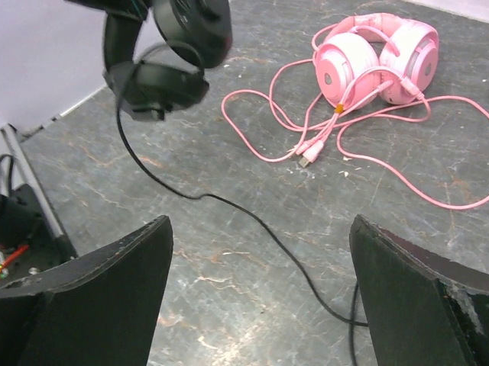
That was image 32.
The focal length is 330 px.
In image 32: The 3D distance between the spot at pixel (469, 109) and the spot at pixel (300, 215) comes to 27.4 centimeters.
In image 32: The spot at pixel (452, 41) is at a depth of 50.5 centimeters.
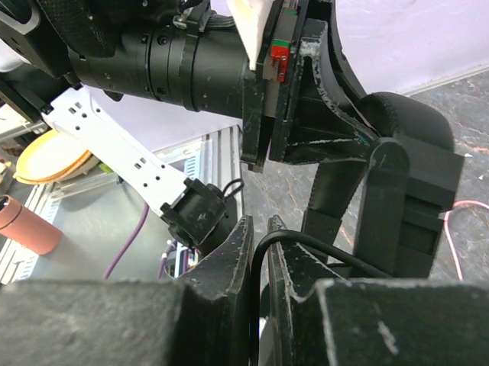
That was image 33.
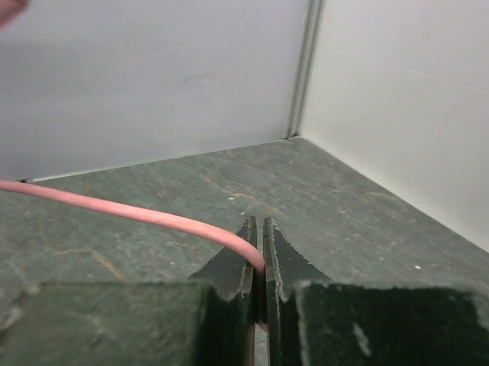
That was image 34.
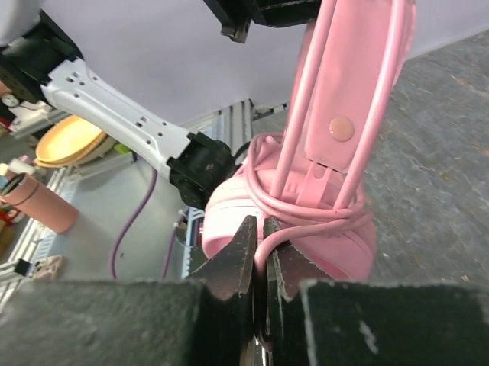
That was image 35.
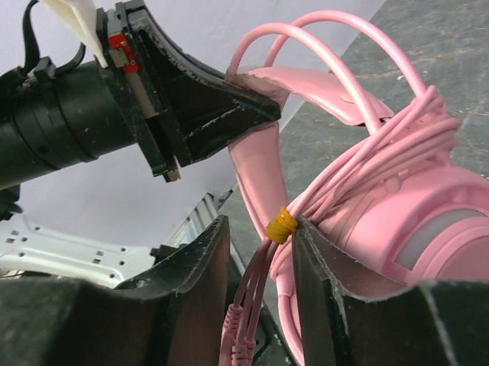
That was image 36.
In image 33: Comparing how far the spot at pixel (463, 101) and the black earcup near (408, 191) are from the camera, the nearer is the black earcup near (408, 191).
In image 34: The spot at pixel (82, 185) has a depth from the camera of 59.9 centimeters.
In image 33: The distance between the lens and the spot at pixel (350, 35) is 62.0 centimeters.
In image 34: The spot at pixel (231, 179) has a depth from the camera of 66.2 centimeters.
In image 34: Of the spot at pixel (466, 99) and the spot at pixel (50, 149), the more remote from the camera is the spot at pixel (50, 149).
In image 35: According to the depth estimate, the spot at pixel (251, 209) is 16.1 centimeters from the camera.
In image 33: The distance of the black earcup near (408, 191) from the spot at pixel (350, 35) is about 59.2 centimeters.
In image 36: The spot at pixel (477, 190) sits 12.6 centimeters from the camera.
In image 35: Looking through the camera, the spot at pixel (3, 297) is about 66.7 centimeters away.
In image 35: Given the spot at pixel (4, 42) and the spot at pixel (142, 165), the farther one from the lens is the spot at pixel (142, 165).
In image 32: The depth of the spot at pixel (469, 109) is 42.5 centimeters.
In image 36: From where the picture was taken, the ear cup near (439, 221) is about 12.1 centimeters away.
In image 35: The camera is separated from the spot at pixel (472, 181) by 40.2 centimeters.
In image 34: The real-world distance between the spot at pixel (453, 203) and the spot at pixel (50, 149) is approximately 77.9 centimeters.
